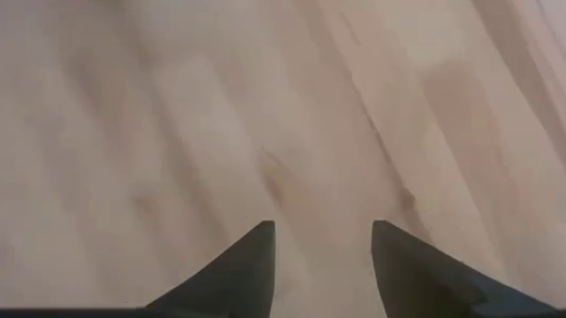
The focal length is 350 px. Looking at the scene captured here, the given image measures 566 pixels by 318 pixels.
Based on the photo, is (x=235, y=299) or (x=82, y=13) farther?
(x=82, y=13)

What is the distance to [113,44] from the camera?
0.269m

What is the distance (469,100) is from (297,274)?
0.646ft

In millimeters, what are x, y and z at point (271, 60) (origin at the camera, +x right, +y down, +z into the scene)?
(-9, -76, 273)

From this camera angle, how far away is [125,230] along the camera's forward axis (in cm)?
26.7

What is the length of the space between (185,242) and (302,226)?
0.091 metres

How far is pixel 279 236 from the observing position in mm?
270

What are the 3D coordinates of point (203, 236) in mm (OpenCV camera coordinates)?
(-61, 60, 269)

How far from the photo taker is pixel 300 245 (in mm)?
270

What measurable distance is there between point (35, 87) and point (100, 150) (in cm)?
6.7

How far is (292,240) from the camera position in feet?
0.885

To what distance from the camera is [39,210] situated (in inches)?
10.39

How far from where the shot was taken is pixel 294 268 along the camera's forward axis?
0.269m

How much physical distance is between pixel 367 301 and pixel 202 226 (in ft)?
0.471

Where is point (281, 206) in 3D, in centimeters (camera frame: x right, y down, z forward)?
(-0.1, 3.7, 27.0)

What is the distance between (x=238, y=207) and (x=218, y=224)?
0.020m

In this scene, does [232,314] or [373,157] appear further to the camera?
[373,157]

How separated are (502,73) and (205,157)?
0.816 feet

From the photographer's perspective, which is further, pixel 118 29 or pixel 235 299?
pixel 118 29

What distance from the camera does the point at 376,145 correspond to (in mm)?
273

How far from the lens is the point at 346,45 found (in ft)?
0.901
